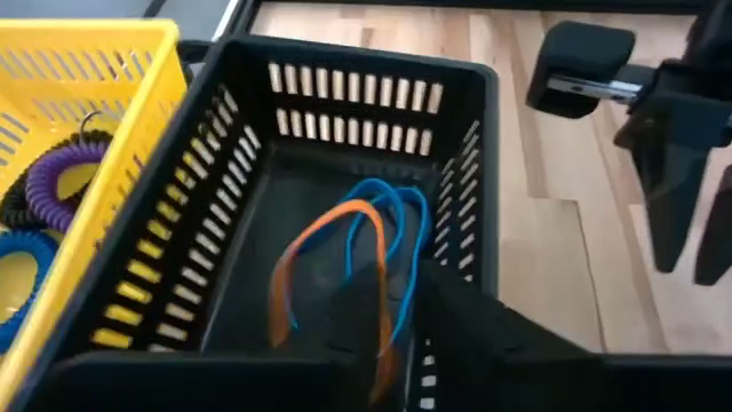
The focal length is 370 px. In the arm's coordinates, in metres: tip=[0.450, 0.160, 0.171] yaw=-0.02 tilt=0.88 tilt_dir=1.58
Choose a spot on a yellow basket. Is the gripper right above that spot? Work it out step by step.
Yellow basket: pixel (82, 66)
Spot straight below the gripper: (399, 313)
Error right in the picture: about -0.148 m
Error up in the picture: about 0.108 m
Picture right, in the arm's axes = (cos(yaw), sin(yaw)) = (cos(-0.02), sin(-0.02)) = (1.000, -0.020)
Picture up, in the arm's axes = (-sin(yaw), cos(yaw)) = (0.020, 1.000)
Move = error right * picture right + error up * picture up = -0.148 * (1.000, -0.020) + 0.108 * (0.020, 1.000) = (-0.146, 0.111) m
Target = tip + move = (0.450, 0.160) + (-0.146, 0.111) = (0.304, 0.271) m
Distance to move = sqrt((-0.146)^2 + 0.111^2) = 0.183 m
Lined up (within 0.02 m)? 0.183 >= 0.02, so no
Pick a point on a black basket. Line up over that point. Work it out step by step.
Black basket: pixel (309, 116)
Spot straight below the gripper: (399, 313)
Error right in the picture: about -0.041 m
Error up in the picture: about 0.091 m
Picture right, in the arm's axes = (cos(yaw), sin(yaw)) = (cos(-0.02), sin(-0.02)) = (1.000, -0.020)
Picture up, in the arm's axes = (-sin(yaw), cos(yaw)) = (0.020, 1.000)
Move = error right * picture right + error up * picture up = -0.041 * (1.000, -0.020) + 0.091 * (0.020, 1.000) = (-0.039, 0.092) m
Target = tip + move = (0.450, 0.160) + (-0.039, 0.092) = (0.411, 0.252) m
Distance to move = sqrt((-0.039)^2 + 0.092^2) = 0.100 m
Lined up before the move (within 0.02 m)? 0.100 >= 0.02, so no
